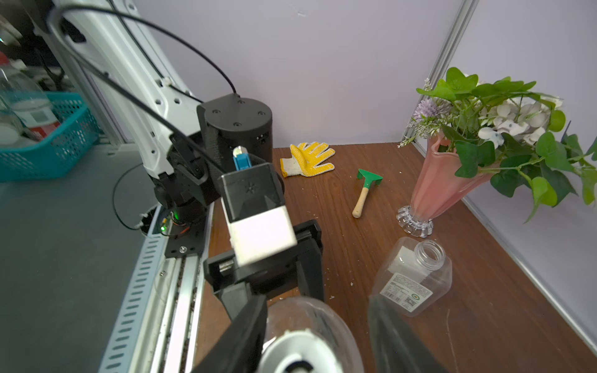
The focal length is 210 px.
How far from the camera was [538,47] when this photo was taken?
46.3 cm

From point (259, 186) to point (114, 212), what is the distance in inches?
22.85

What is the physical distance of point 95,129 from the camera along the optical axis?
0.65 meters

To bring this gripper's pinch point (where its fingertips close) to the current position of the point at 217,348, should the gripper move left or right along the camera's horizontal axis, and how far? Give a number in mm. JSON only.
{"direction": "left", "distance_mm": 28}

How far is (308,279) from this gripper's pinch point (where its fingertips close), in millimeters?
75

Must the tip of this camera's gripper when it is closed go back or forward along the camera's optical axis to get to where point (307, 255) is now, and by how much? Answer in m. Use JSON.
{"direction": "forward", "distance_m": 0.080}

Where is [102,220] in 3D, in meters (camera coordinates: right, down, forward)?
(-0.476, 0.069, 0.481)

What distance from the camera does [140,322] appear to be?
357 millimetres

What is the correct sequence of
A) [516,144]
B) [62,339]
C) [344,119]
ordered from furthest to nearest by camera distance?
[344,119], [62,339], [516,144]

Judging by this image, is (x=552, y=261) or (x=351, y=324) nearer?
(x=351, y=324)

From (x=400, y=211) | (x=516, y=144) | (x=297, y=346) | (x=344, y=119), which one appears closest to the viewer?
(x=297, y=346)

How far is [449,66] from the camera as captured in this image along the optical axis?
2.218ft

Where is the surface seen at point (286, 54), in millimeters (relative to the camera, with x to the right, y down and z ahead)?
(-63, -350, 588)

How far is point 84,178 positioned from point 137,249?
11.80 inches

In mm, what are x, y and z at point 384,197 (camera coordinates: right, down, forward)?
(225, 25, 624)

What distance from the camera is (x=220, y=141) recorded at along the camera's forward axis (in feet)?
0.68

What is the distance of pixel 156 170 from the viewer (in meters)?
0.36

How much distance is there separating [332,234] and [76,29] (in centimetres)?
50.7

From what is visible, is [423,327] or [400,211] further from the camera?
[400,211]

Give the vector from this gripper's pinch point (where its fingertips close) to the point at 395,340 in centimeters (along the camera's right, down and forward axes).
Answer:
(2.7, -0.5, -2.8)

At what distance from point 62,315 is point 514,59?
3.445ft

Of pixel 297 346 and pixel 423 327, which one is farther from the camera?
pixel 423 327

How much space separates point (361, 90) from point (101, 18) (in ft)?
2.06

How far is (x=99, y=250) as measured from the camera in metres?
0.43

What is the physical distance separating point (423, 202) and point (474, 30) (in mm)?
500

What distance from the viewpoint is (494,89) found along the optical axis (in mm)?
296

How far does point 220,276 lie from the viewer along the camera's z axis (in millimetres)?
172
